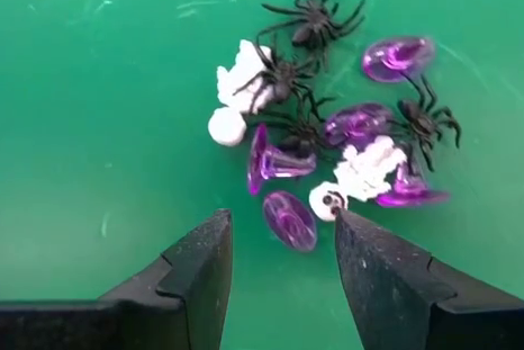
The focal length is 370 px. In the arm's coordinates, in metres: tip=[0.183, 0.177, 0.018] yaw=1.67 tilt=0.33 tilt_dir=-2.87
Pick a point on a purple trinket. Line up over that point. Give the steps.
Purple trinket: at (287, 214)
Where the gripper would land: (283, 215)
Offset right in the picture ≈ 0.002 m
Offset up in the picture ≈ 0.001 m
Picture right, in the arm's axes = (cos(yaw), sin(yaw)) = (cos(1.67), sin(1.67)) = (-0.099, 0.995)
Picture up, in the arm's axes = (-sin(yaw), cos(yaw)) = (-0.995, -0.099)
Move = offset right × picture right + offset up × picture up = 0.002 × (-0.099, 0.995) + 0.001 × (-0.995, -0.099) = (-0.001, 0.002) m
New position = tip + move = (0.183, 0.177) + (-0.001, 0.002) = (0.182, 0.179) m
Length of the move = √((-0.001)² + 0.002²) = 0.002 m
Already lined up (within 0.02 m)? 0.002 < 0.02, so yes
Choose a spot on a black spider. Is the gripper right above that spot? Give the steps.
Black spider: at (319, 30)
Where the gripper would land: (283, 215)
Offset right in the picture ≈ 0.012 m
Offset up in the picture ≈ 0.064 m
Picture right, in the arm's axes = (cos(yaw), sin(yaw)) = (cos(1.67), sin(1.67)) = (-0.099, 0.995)
Picture up, in the arm's axes = (-sin(yaw), cos(yaw)) = (-0.995, -0.099)
Move = offset right × picture right + offset up × picture up = 0.012 × (-0.099, 0.995) + 0.064 × (-0.995, -0.099) = (-0.065, 0.006) m
New position = tip + move = (0.183, 0.177) + (-0.065, 0.006) = (0.118, 0.183) m
Length of the move = √((-0.065)² + 0.006²) = 0.065 m
Lined up (within 0.02 m)? 0.065 ≥ 0.02, so no
